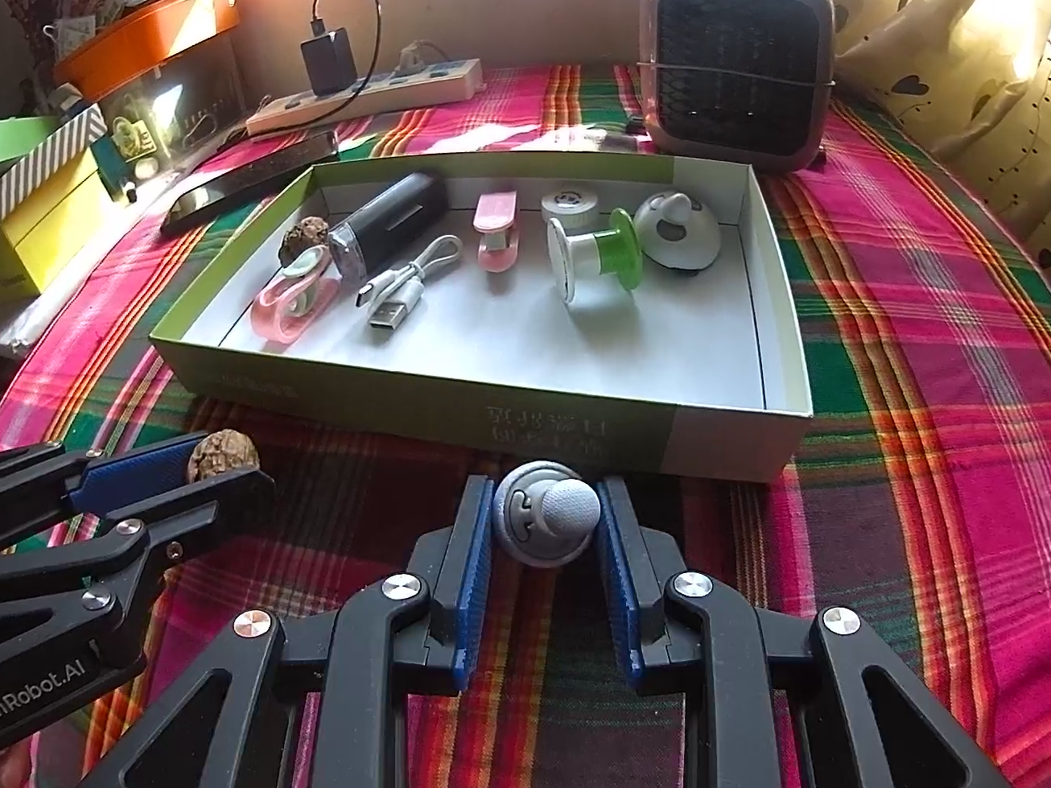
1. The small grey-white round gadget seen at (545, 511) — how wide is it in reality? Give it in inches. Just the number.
0.9
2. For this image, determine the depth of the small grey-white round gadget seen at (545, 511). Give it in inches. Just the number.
4.2
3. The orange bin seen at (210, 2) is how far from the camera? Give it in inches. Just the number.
14.6
